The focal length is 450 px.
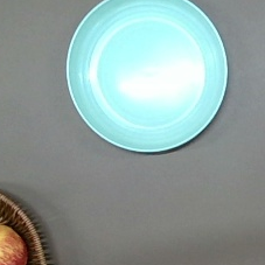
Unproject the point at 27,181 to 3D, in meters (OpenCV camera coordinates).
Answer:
(-0.135, 0.066, 0.622)

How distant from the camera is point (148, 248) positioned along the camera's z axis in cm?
59.1

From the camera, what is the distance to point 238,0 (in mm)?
579

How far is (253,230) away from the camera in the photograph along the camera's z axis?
0.566 metres

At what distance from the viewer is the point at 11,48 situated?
63.0 cm

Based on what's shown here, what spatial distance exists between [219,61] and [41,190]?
0.285 m

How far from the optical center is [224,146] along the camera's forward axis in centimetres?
57.6

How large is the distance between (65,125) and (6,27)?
14.5 cm

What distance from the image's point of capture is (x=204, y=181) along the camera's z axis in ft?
1.902

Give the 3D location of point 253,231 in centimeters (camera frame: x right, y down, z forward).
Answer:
(15.7, 12.9, 56.6)

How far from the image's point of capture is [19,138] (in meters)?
0.625

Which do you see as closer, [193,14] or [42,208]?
[193,14]

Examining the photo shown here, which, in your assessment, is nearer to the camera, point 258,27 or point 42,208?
point 258,27

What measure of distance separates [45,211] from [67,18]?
251 millimetres

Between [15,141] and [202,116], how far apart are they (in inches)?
9.70

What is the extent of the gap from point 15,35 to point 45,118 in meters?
0.112

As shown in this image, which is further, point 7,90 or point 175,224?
point 7,90

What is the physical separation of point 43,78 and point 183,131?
0.636 ft

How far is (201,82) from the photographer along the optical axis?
1.894ft

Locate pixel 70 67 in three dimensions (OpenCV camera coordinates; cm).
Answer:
(-7.4, -7.9, 59.5)

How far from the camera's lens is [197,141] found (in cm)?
58.3
